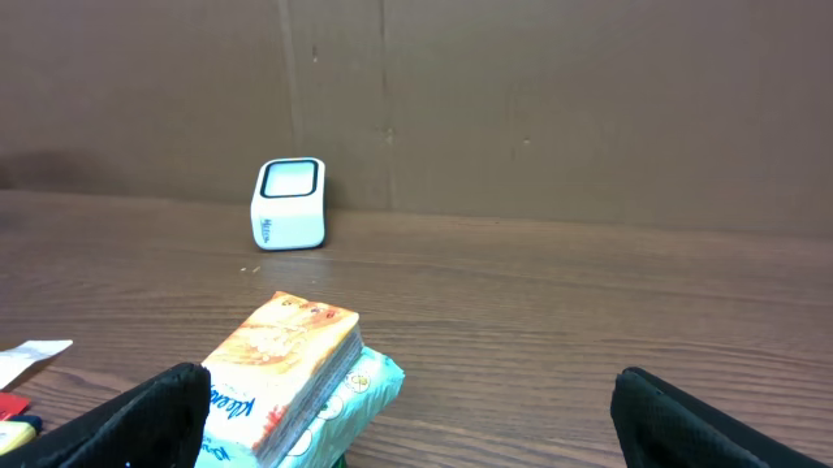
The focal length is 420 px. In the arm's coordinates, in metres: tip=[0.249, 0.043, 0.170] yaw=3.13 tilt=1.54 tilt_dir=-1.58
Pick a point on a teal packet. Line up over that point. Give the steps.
Teal packet: pixel (368, 388)
Going straight down, the gripper lands: below the picture
Error right in the picture ≈ -0.023 m
Error up in the picture ≈ 0.074 m
Picture right, in the arm's axes = (cos(yaw), sin(yaw)) = (cos(3.13), sin(3.13)) = (-1.000, 0.012)
Picture up, in the arm's axes = (-sin(yaw), cos(yaw)) = (-0.012, -1.000)
Move = error right · picture right + error up · picture up = -0.023 · (-1.000, 0.012) + 0.074 · (-0.012, -1.000) = (0.022, -0.074) m
Goal = tip + move = (0.249, 0.043) + (0.022, -0.074) = (0.271, -0.031) m
Distance to move = √(0.022² + (-0.074)²) = 0.077 m
Lined up to begin with (within 0.02 m)? 0.077 ≥ 0.02, so no
